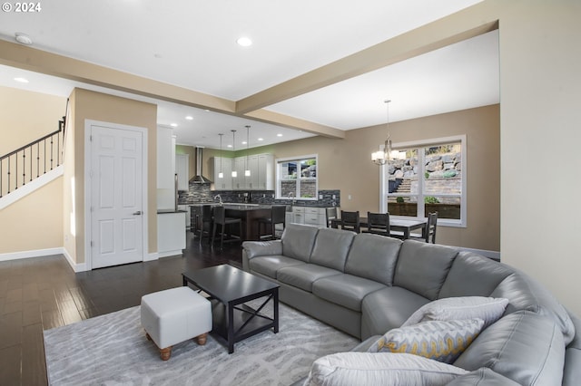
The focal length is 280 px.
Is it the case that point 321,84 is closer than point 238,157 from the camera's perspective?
Yes

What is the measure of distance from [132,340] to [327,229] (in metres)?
2.27

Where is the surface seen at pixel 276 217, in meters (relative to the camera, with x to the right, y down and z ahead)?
(-0.35, 0.62, 6.85)

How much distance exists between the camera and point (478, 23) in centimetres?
238

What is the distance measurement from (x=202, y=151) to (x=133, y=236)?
5490 mm

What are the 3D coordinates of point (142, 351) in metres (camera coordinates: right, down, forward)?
(-1.21, 1.30, 2.26)

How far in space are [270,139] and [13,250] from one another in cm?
619

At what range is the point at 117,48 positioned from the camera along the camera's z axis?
3.13 m

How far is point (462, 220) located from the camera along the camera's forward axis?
216 inches

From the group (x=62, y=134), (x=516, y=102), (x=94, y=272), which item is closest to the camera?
(x=516, y=102)

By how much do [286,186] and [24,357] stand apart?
734 centimetres

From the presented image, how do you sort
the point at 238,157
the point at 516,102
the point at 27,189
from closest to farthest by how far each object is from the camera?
the point at 516,102, the point at 27,189, the point at 238,157

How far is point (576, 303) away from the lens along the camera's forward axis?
1930 millimetres

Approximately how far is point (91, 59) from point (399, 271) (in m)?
4.27

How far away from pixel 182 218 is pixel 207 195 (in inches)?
189

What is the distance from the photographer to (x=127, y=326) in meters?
2.63

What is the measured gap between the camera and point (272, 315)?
2846 mm

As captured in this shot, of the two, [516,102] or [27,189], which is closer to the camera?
[516,102]

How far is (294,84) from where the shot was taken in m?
3.97

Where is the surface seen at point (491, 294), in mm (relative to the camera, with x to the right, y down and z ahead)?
(1219, 619, 1673)

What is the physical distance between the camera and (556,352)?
872mm

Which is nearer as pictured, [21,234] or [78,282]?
[78,282]

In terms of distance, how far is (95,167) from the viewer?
443cm
